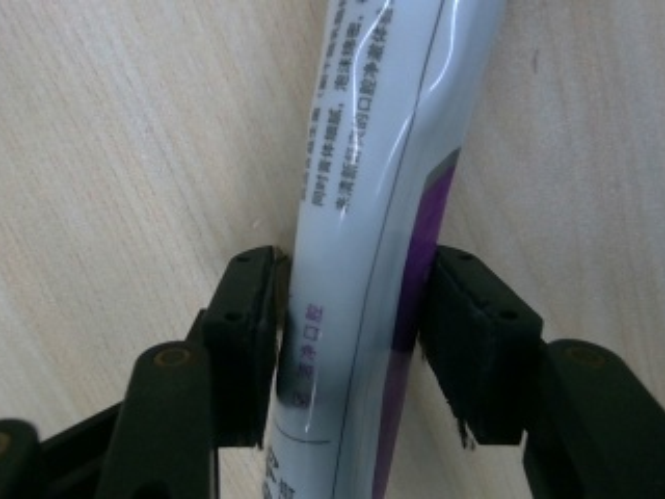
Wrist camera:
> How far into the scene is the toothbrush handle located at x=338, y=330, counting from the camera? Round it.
I don't see any toothbrush handle in this image.
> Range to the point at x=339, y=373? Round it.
Roughly 3 in from the viewpoint.
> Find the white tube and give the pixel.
x=373, y=208
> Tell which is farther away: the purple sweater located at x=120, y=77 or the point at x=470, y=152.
This photo doesn't show any purple sweater.
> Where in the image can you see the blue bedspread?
I don't see the blue bedspread anywhere in the frame.
